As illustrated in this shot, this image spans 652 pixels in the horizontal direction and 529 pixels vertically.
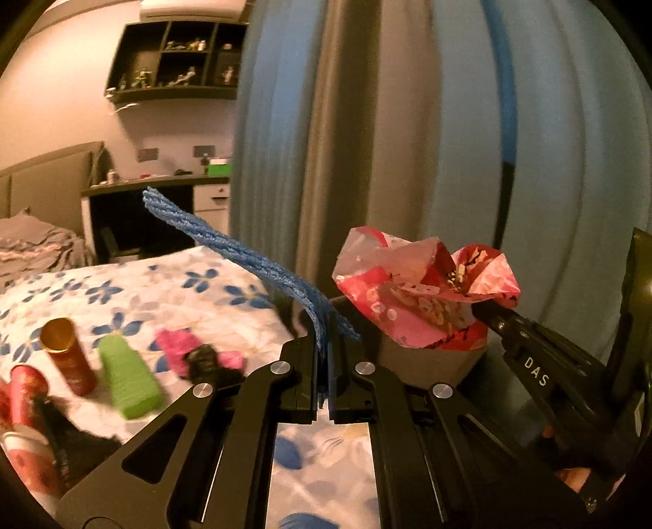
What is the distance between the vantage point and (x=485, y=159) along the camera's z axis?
0.942ft

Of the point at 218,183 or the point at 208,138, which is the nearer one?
the point at 218,183

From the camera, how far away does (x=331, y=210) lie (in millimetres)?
489

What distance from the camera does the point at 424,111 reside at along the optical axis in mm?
352

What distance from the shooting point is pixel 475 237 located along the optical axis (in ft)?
1.07

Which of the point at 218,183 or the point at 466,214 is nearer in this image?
the point at 466,214

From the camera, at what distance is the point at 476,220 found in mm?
321

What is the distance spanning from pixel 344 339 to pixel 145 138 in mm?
2017

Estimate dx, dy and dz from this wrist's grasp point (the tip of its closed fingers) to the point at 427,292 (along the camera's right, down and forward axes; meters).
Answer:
(0.070, -0.013, 0.024)

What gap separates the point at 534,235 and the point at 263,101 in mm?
945

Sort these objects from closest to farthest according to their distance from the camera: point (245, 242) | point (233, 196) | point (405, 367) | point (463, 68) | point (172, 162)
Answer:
point (463, 68), point (405, 367), point (245, 242), point (233, 196), point (172, 162)

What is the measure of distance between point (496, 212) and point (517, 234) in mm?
46

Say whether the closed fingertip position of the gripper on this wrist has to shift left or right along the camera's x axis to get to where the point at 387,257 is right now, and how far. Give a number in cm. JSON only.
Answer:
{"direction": "right", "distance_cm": 4.2}

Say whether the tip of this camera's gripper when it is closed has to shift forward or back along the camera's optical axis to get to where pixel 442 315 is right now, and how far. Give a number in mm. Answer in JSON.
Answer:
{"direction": "forward", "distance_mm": 32}

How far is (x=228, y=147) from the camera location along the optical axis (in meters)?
1.71

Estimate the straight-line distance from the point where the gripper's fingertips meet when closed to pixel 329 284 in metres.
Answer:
0.42

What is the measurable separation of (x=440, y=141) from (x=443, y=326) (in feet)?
1.04

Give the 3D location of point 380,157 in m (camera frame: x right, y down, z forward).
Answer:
(0.105, -0.187, 0.420)

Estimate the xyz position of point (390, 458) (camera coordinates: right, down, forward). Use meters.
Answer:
(0.016, 0.048, 0.044)

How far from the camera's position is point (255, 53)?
0.88 m

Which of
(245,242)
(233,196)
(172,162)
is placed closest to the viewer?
(245,242)

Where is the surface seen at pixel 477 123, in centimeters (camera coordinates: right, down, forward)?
(23.2, -20.6, 28.0)

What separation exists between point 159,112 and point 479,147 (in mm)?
1985

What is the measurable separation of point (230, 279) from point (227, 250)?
425 millimetres

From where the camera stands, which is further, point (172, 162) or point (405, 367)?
point (172, 162)

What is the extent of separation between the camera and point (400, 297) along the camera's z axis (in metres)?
0.16

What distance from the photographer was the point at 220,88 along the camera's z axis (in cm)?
128.2
